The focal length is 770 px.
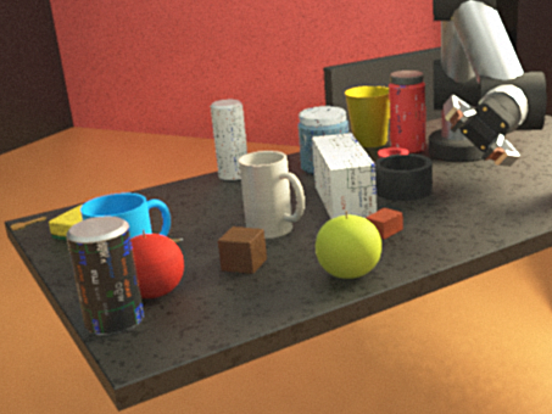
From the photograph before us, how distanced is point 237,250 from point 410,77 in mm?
539

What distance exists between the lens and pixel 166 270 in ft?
3.077

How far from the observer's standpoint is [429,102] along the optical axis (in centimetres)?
250.6

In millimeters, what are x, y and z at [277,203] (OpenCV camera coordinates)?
(2, -4, 1096)

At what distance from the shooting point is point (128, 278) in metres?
0.884

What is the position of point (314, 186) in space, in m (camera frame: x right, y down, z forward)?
(0.065, -0.034, 1.293)

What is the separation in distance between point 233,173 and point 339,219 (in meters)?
0.420

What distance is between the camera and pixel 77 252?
2.823 ft

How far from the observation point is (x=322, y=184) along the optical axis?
1.207m

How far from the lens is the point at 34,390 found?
211.1 cm

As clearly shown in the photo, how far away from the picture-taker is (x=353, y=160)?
3.722 feet

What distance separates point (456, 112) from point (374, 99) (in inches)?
15.57

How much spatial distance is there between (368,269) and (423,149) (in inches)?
20.59

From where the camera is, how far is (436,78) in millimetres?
1314

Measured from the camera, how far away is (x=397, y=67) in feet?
7.890

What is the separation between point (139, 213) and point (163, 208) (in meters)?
0.067

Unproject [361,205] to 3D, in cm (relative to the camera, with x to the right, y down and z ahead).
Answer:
(12.5, -0.3, 113.0)
